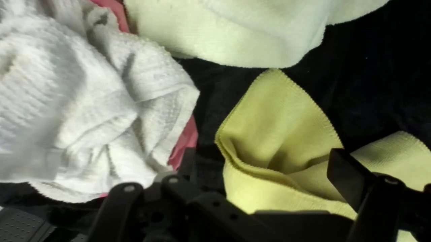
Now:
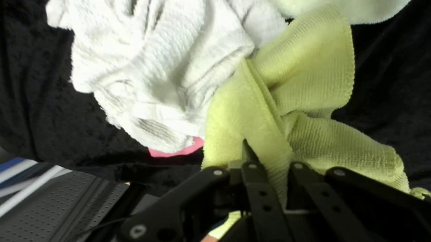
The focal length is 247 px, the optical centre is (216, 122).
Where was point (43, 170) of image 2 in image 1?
hidden
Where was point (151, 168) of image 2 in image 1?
[79, 211]
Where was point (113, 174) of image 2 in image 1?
[45, 213]
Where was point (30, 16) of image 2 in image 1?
out of view
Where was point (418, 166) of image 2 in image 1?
hidden
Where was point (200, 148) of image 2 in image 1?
hidden
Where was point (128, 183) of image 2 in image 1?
[55, 227]
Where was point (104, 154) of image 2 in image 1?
[33, 192]
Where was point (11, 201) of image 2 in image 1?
out of view
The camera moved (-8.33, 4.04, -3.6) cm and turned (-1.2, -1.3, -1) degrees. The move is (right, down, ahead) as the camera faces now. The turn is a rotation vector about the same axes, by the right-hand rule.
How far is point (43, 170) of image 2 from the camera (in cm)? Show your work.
In image 1: hidden, so can't triangulate
Estimated depth ≈ 109.1 cm
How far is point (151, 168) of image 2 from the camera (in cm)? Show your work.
In image 1: (79, 211)
Lens distortion: small
Without the rotation = (79, 211) rotated by (1.2, 1.3, 1) degrees = (86, 202)
Parallax in x = 86 - 151 = -65 px
Pixels from centre = 86 - 216 = -130 px
Depth = (focal length · move right - pixels from centre · move ahead) / parallax = (247 · (-8.33) - (-130) · (-3.6)) / (-65) = (-2057.51 - 468) / (-65) = -2525.51 / (-65) = 38.9 cm
